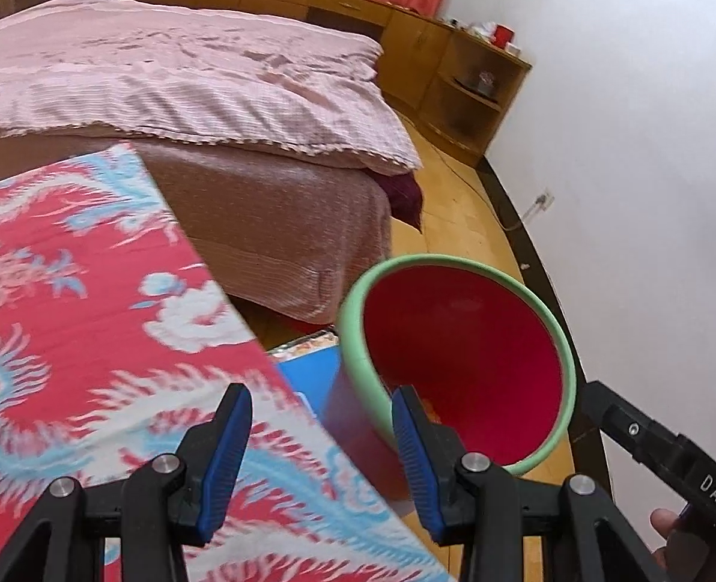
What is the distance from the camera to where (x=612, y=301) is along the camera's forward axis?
100.2cm

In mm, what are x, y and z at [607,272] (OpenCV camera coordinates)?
(852, -65, 1049)

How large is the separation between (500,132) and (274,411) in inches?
89.09

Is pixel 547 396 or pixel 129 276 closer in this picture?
pixel 129 276

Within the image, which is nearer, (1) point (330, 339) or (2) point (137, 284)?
(2) point (137, 284)

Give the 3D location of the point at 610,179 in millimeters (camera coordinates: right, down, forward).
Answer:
(939, -408, 1086)

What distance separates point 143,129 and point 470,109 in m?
2.194

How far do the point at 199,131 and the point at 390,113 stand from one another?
0.362 metres

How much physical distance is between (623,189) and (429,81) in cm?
173.6

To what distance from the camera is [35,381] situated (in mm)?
149

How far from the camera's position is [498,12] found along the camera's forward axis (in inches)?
84.97

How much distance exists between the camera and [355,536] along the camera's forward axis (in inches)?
6.41

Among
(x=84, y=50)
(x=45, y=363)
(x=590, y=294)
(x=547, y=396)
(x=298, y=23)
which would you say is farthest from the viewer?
(x=298, y=23)

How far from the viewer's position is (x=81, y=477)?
13.0 centimetres

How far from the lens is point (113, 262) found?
0.228 m

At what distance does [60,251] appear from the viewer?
21.5 centimetres

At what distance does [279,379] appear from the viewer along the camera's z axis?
21.3 centimetres

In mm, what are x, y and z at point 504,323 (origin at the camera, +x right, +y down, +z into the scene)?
(172, 37, 407)

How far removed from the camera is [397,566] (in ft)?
0.513

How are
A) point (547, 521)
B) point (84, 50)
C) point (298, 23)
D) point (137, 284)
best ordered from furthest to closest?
point (298, 23), point (84, 50), point (137, 284), point (547, 521)

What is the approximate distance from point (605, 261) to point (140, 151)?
1349 mm

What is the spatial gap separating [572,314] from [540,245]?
0.393 m
